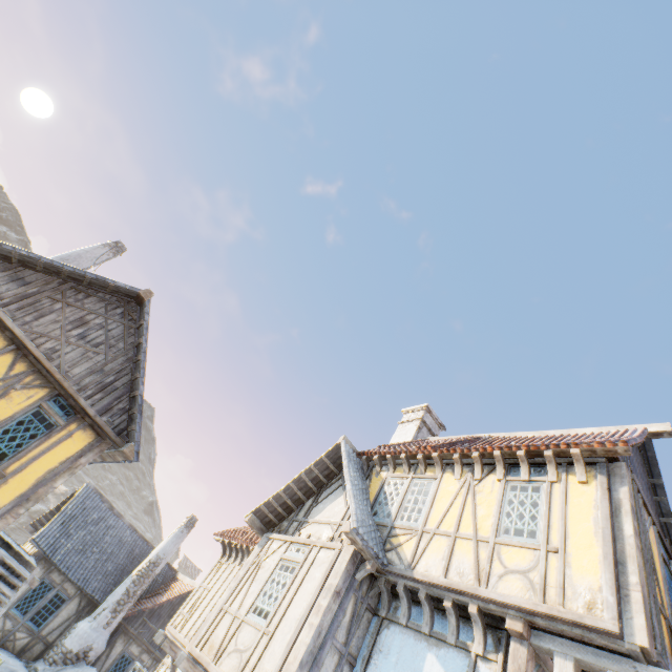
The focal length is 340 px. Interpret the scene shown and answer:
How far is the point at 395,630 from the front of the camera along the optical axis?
21.6 feet

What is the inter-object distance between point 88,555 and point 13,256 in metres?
16.0

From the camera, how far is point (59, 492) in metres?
54.7

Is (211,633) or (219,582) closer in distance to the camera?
(211,633)

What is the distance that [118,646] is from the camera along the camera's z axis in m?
15.8

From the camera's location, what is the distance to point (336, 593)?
6758 mm

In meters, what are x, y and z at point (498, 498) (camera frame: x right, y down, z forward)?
(3.40, 3.40, 7.04)

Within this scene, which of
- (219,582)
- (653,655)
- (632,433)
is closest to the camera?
(653,655)

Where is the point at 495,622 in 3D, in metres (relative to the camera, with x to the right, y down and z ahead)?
(2.73, 4.91, 5.77)

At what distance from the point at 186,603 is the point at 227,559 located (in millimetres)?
1787

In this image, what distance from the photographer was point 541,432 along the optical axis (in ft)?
34.3

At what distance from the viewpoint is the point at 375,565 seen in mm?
7102

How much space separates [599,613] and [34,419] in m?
11.7

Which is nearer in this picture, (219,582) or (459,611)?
(459,611)

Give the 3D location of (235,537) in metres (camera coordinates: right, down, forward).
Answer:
(-3.78, 7.58, 12.66)

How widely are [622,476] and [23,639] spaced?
74.9ft

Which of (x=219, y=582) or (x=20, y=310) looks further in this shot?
(x=219, y=582)

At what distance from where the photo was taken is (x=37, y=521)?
18.4 meters

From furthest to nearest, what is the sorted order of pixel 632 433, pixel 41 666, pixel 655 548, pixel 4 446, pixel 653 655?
1. pixel 41 666
2. pixel 632 433
3. pixel 4 446
4. pixel 655 548
5. pixel 653 655

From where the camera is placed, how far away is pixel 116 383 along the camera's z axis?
928cm

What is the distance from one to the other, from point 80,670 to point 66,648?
3.78 ft

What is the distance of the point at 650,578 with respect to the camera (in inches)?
203

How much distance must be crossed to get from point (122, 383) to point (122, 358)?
719 millimetres
